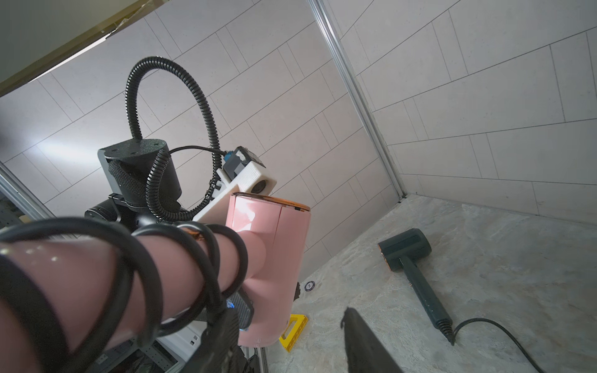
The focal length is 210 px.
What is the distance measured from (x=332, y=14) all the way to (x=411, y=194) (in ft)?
2.143

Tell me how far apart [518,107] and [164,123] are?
89.5 cm

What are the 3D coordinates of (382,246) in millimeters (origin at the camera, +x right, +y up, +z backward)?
(255, -125, -569)

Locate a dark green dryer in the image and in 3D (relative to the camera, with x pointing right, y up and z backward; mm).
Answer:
(404,249), at (300, -125, -541)

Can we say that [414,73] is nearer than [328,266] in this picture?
Yes

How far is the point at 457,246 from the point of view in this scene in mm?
522

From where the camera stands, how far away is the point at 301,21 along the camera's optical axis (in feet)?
2.324

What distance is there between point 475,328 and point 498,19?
0.517m

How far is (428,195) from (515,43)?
486 millimetres

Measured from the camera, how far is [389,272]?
58.1 centimetres

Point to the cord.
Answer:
[240, 261]

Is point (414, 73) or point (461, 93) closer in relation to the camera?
point (461, 93)

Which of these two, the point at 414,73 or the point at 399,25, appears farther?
the point at 414,73

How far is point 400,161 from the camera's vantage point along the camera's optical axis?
805mm

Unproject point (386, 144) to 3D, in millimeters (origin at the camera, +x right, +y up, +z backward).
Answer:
(380, 193, -815)

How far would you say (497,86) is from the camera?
0.428 meters

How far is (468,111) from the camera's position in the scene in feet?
1.639

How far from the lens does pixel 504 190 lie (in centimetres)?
52.9

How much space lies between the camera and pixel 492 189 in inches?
21.88
